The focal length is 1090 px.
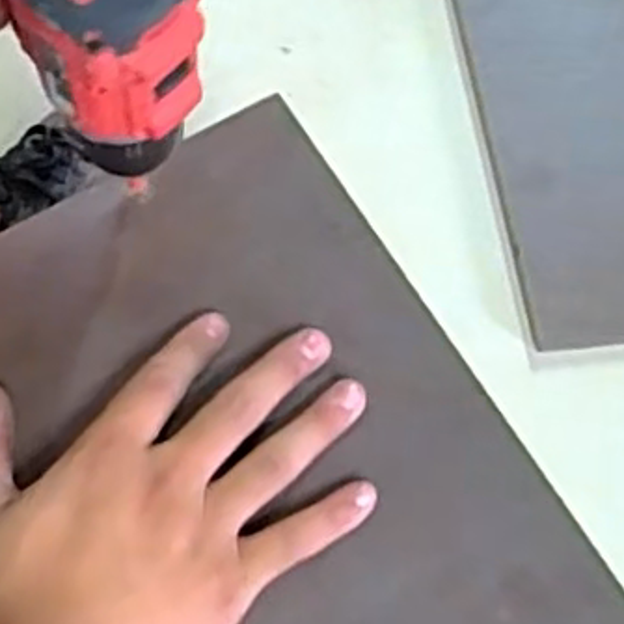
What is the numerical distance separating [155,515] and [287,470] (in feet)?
0.19

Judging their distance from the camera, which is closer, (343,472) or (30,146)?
(343,472)

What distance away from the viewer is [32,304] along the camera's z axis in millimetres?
472

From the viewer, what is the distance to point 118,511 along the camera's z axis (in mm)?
412

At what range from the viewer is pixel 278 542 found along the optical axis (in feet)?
1.42

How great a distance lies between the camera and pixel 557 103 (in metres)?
0.87

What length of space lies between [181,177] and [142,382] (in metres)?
0.11

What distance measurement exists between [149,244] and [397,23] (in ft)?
1.60

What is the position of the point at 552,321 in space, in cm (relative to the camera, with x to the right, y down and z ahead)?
(17.6, 0.5, 83.4)

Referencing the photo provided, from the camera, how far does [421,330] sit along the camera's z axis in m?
0.48

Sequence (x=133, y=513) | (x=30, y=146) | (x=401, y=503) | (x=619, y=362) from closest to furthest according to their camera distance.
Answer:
(x=133, y=513) < (x=401, y=503) < (x=30, y=146) < (x=619, y=362)

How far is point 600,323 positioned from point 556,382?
0.182ft

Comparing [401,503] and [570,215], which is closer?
[401,503]

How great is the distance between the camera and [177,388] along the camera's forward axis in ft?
1.45

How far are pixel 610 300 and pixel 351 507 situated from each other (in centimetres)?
45.0

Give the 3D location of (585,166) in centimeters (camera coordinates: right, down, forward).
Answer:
(20.8, -11.3, 85.3)

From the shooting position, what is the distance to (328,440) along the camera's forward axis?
450 millimetres

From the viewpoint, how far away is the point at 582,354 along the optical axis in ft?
2.73

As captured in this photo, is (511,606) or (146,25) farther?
(511,606)

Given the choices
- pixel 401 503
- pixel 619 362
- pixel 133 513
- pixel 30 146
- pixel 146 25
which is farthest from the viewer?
pixel 619 362

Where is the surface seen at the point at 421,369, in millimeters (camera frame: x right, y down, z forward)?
(46, 24, 474)

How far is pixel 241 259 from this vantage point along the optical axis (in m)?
0.49
